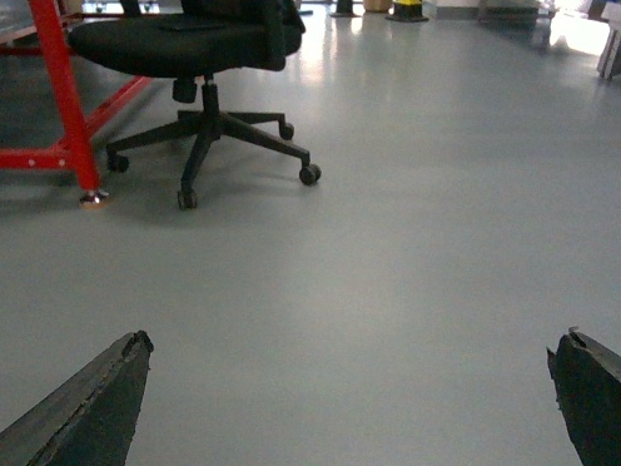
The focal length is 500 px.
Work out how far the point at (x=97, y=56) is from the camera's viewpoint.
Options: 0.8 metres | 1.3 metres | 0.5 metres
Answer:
1.3 metres
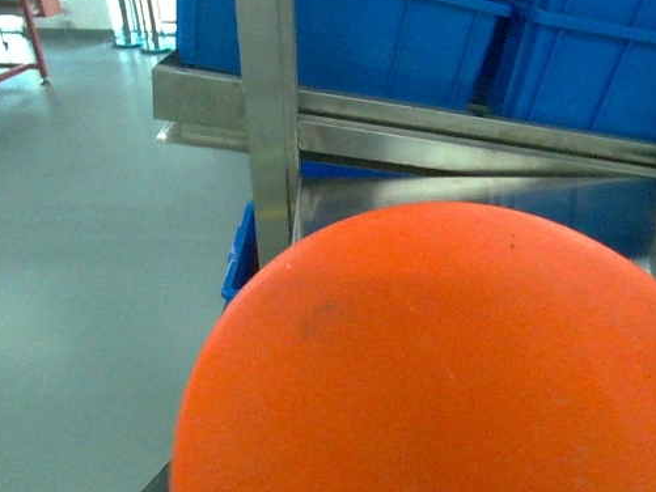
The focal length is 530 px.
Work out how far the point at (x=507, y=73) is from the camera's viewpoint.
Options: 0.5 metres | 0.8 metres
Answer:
0.8 metres
